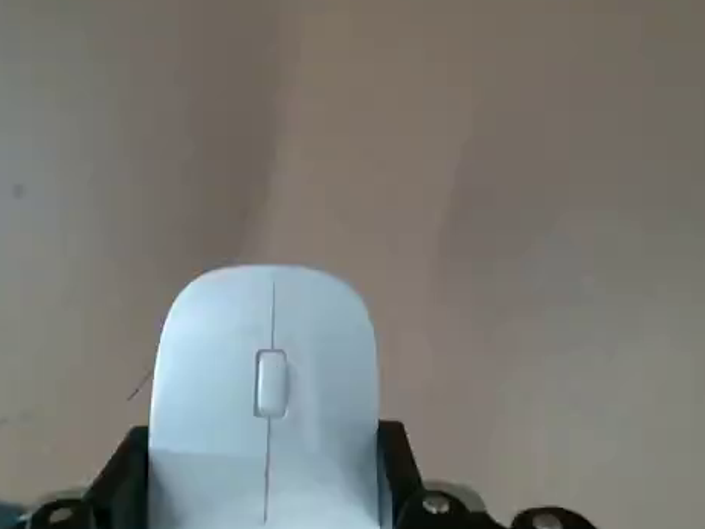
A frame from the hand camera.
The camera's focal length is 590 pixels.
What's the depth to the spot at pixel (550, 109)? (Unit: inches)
8.7 inches
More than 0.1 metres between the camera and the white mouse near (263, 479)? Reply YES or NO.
YES
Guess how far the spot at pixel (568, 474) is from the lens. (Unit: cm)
26.5 centimetres
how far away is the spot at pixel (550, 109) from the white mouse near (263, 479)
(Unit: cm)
16.4 centimetres
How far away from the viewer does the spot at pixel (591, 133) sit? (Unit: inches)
8.8 inches
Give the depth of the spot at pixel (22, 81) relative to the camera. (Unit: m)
0.217 metres
